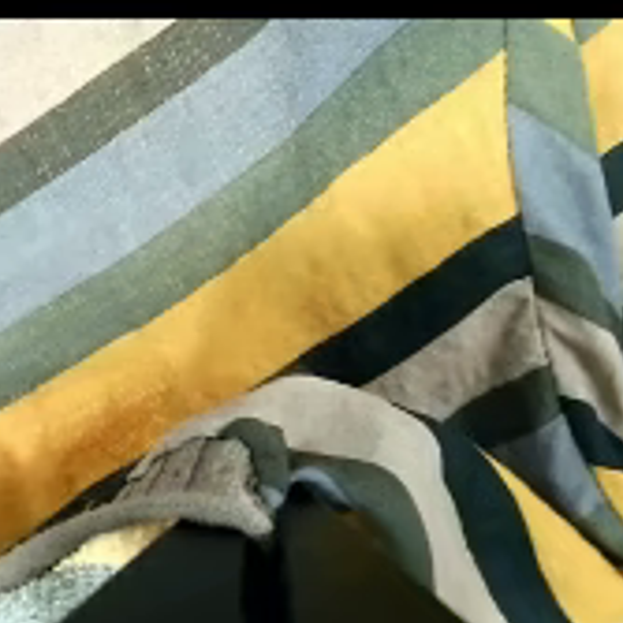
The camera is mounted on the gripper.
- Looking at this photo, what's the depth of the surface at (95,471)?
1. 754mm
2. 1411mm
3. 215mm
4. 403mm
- 3.
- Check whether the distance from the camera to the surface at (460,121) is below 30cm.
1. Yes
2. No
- 1.
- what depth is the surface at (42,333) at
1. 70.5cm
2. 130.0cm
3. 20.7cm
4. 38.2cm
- 3.
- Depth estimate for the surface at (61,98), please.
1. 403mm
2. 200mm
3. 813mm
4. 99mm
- 2.
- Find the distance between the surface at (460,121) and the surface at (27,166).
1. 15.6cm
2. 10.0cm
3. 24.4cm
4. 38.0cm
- 2.
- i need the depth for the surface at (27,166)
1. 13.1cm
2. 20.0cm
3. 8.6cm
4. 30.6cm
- 2.
